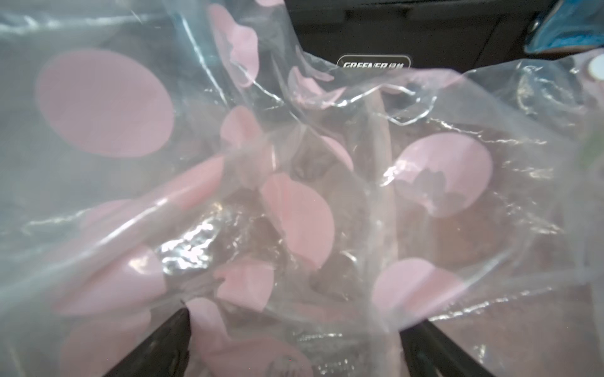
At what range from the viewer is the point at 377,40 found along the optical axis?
156 millimetres

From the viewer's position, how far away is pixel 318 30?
0.491 feet

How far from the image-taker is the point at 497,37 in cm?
14.4

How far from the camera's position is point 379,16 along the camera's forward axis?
14.5 centimetres

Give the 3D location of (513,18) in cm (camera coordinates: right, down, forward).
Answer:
(13.9, -10.6, 13.7)

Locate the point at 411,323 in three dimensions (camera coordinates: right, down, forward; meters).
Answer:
(0.045, 0.048, 0.083)

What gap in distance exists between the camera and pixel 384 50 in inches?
6.32

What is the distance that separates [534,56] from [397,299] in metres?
0.19

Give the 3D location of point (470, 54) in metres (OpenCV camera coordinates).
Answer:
(0.126, -0.095, 0.154)

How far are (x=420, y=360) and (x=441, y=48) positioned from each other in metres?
0.18

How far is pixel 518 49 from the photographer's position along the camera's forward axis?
0.484 feet

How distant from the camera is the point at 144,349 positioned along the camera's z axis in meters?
0.07

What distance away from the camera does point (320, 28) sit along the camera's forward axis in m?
0.15

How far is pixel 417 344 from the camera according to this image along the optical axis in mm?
78

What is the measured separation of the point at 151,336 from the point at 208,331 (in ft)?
0.08
